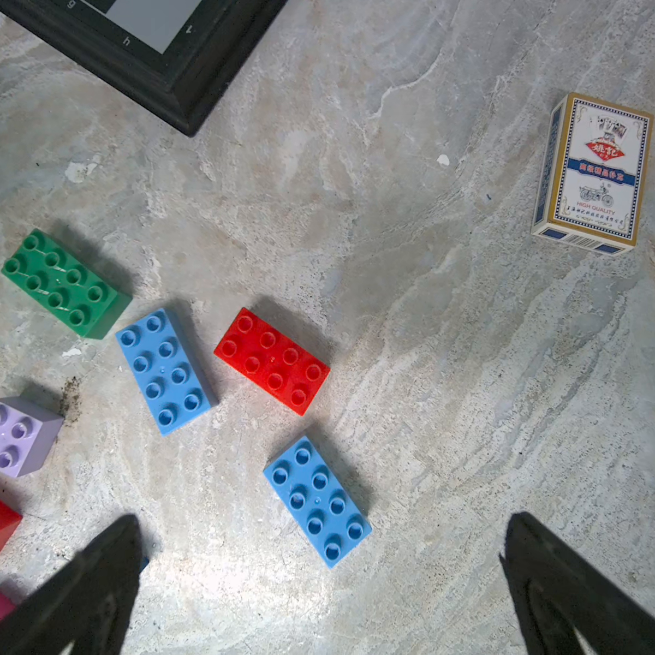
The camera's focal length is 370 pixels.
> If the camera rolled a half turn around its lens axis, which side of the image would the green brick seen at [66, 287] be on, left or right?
right
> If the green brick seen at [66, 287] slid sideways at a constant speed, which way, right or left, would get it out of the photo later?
right
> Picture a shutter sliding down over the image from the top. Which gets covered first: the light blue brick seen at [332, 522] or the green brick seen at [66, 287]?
the green brick
